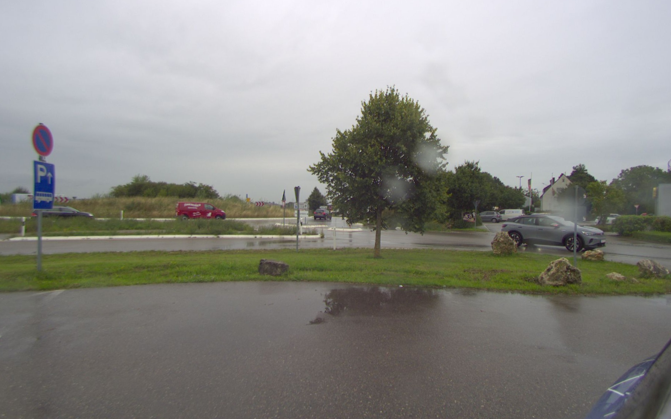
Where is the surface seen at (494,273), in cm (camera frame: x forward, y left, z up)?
(841, -358, -139)

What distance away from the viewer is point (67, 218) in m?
27.0

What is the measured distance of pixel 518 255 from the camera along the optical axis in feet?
48.1

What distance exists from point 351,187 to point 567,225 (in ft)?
39.3

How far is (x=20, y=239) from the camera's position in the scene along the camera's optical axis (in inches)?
816

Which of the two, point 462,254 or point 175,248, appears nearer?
point 462,254

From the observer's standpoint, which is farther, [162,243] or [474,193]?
[474,193]

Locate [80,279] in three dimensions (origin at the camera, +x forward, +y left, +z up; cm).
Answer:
(677, 479, -126)

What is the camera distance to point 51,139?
283 inches

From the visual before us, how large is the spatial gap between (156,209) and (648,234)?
4335 centimetres

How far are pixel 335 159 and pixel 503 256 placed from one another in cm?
773

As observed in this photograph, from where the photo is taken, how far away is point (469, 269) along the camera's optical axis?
862cm

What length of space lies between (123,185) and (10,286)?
56767mm

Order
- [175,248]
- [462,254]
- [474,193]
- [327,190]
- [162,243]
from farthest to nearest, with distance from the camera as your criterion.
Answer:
[474,193], [162,243], [175,248], [462,254], [327,190]

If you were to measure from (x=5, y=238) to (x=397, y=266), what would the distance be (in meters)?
23.7

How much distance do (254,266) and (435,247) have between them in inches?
475

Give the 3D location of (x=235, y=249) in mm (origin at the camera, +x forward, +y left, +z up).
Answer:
(17942, 4883, -1909)

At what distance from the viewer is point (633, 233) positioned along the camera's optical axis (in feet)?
87.1

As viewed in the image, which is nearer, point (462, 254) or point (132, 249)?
point (462, 254)

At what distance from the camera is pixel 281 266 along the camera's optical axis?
7829 mm

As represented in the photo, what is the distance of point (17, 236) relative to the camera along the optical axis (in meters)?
20.9

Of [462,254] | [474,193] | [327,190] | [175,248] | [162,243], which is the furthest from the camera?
[474,193]

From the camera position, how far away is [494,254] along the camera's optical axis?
15.2 meters
